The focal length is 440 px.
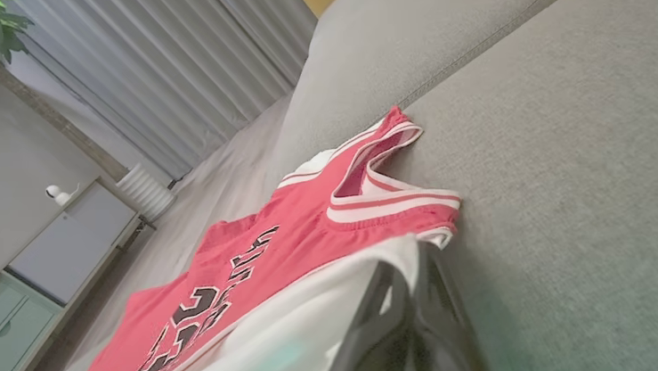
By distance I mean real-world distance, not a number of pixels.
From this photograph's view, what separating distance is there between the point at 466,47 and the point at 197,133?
3.774 m

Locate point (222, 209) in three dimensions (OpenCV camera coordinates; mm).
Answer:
(-540, 127, 2392)

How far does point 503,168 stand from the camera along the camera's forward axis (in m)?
0.235

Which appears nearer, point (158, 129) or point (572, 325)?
point (572, 325)

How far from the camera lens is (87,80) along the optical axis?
3.965m

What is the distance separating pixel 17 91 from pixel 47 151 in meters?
0.415

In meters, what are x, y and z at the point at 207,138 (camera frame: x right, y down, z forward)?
(-1.036, -0.399, 4.130)

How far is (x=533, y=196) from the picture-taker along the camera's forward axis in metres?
0.203

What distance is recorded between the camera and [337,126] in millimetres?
668

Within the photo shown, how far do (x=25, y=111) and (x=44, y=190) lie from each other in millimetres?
707

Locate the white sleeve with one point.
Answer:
(281, 365)

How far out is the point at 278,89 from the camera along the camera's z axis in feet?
12.778

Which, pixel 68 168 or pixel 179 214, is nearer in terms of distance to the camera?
pixel 179 214

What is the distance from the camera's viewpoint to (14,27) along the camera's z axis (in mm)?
3065

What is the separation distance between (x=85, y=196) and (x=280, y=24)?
188.1cm

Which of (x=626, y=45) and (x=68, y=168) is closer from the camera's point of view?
(x=626, y=45)

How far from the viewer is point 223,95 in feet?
12.976

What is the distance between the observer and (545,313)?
0.158m
